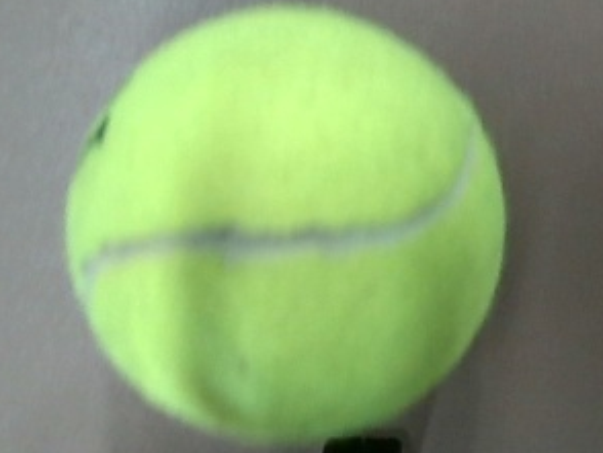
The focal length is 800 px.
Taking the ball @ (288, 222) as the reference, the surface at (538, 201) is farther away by 5.3 cm.
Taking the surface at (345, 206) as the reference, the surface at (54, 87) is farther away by 5.4 cm.
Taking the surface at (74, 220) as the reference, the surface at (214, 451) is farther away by 5.0 cm.
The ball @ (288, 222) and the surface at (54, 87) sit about 7.5 cm from each other.
